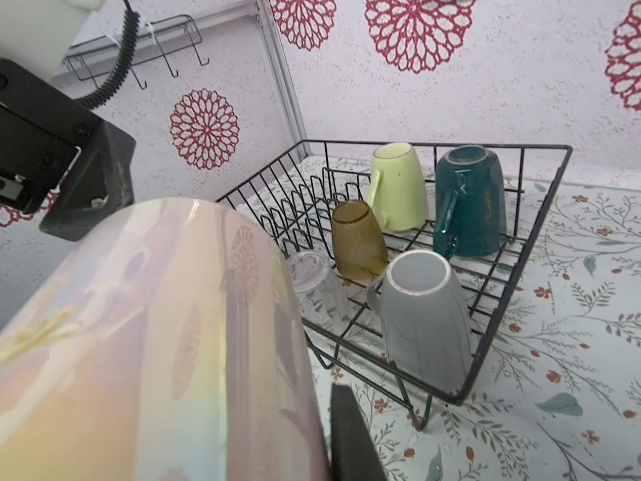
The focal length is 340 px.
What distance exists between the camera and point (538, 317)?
1.233ft

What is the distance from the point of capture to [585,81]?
1.574 feet

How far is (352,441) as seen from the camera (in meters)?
0.074

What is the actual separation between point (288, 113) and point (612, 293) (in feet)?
2.519

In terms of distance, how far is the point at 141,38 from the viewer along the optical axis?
0.613 meters

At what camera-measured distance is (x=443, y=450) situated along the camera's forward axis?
1.007ft

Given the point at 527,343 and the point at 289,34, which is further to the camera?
the point at 289,34

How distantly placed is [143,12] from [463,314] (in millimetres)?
738

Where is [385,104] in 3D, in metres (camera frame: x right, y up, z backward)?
(0.141, 0.279, -0.718)

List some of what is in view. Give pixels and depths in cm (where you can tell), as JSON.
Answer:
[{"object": "dish rack", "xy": [432, 150]}, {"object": "yellow-green mug", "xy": [398, 189], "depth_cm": 47.4}]

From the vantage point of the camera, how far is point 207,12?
678 millimetres

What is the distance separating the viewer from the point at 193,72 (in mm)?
711

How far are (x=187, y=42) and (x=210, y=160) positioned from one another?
23.9cm

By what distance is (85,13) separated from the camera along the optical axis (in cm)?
16.6

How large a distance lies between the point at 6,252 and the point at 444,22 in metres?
0.829

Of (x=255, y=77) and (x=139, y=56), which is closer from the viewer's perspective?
(x=139, y=56)

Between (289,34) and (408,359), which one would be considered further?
(289,34)

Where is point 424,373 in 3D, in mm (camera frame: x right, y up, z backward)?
(89, -106, -304)
